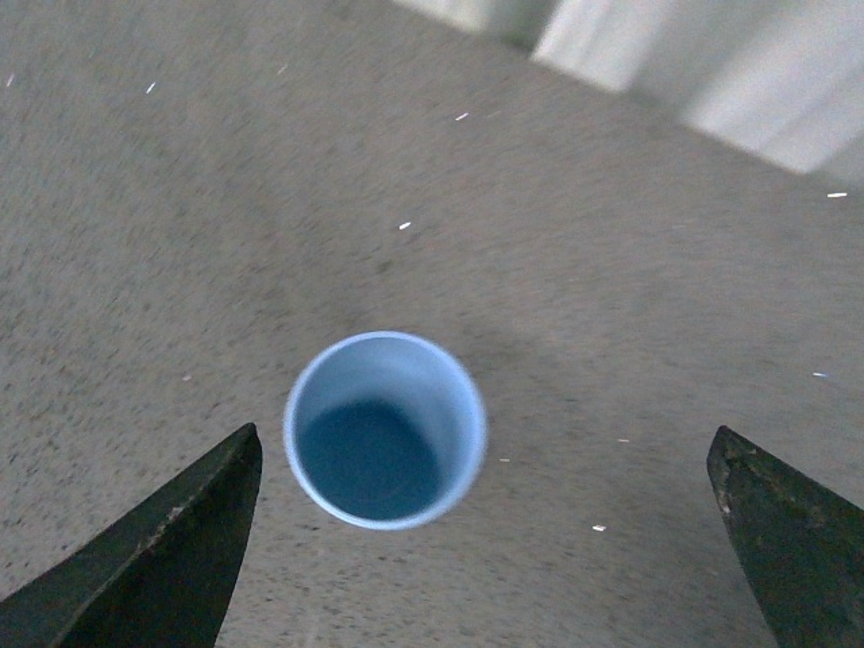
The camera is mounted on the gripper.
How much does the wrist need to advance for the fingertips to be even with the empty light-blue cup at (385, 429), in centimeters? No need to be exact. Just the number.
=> 17
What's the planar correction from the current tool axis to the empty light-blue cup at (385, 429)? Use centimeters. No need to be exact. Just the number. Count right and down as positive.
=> -4, 14
